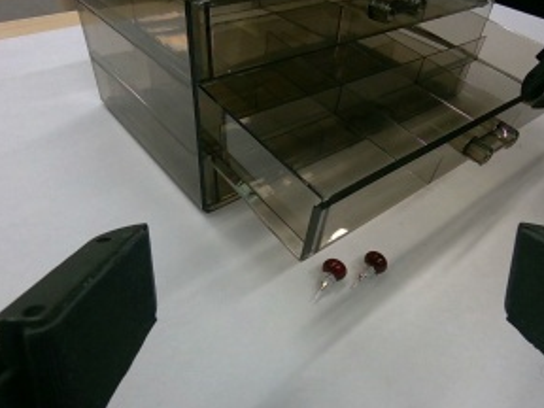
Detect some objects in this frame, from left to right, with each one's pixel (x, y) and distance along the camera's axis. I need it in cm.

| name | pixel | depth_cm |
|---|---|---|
| red earring | [333, 271] | 18.3 |
| red earring | [374, 263] | 19.0 |

